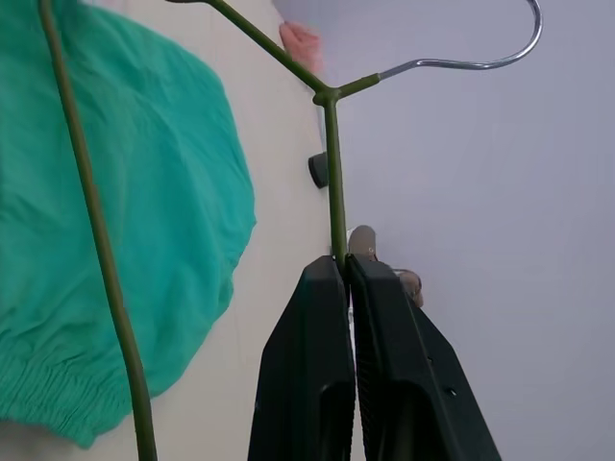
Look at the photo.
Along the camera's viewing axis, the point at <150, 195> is 25.5 centimetres out.
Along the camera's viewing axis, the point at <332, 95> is 10.8 centimetres out.
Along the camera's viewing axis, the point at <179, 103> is 34.2 centimetres out.
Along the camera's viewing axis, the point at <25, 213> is 17.5 centimetres out.
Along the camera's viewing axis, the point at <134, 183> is 24.6 centimetres out.
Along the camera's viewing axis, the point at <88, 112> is 23.1 centimetres out.
